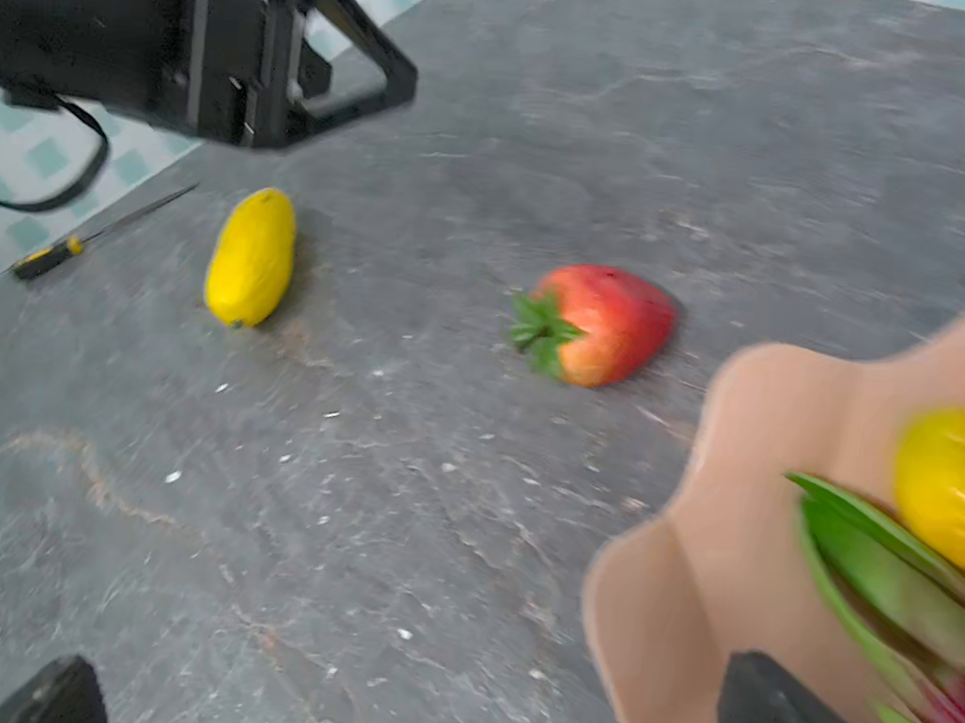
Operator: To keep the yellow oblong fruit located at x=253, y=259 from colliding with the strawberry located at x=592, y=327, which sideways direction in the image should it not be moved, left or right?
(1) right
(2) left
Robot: 1
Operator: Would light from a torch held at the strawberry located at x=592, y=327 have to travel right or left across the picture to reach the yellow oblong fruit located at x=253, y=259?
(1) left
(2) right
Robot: 1
